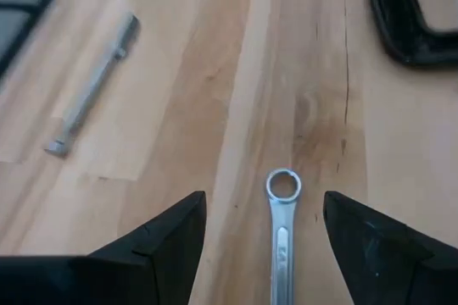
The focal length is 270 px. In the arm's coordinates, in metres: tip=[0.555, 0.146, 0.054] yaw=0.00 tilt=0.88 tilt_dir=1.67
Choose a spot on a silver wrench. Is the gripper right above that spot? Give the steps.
Silver wrench: at (281, 229)
Going straight down, the gripper lands at: (269, 228)
Gap right in the image ≈ 0.006 m
Gap up in the image ≈ 0.000 m
Image right, in the arm's axes = (cos(yaw), sin(yaw)) = (cos(0.00), sin(0.00)) = (1.000, 0.000)
Image up, in the arm's axes = (-sin(yaw), cos(yaw)) = (0.000, 1.000)
Move = gap right × image right + gap up × image up = 0.006 × (1.000, 0.000) + 0.000 × (0.000, 1.000) = (0.006, 0.000) m
Target = tip + move = (0.555, 0.146) + (0.006, 0.000) = (0.561, 0.146) m
Length of the move = √(0.006² + 0.000²) = 0.006 m
Lined up (within 0.02 m)? 0.006 < 0.02, so yes
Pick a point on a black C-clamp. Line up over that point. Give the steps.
Black C-clamp: at (438, 35)
Going straight down, the gripper lands at: (269, 228)
Gap right in the image ≈ 0.118 m
Gap up in the image ≈ 0.119 m
Image right, in the arm's axes = (cos(yaw), sin(yaw)) = (cos(0.00), sin(0.00)) = (1.000, 0.000)
Image up, in the arm's axes = (-sin(yaw), cos(yaw)) = (0.000, 1.000)
Move = gap right × image right + gap up × image up = 0.118 × (1.000, 0.000) + 0.119 × (0.000, 1.000) = (0.118, 0.119) m
Target = tip + move = (0.555, 0.146) + (0.118, 0.119) = (0.673, 0.265) m
Length of the move = √(0.118² + 0.119²) = 0.168 m
Lined up already (within 0.02 m)? 0.168 ≥ 0.02, so no
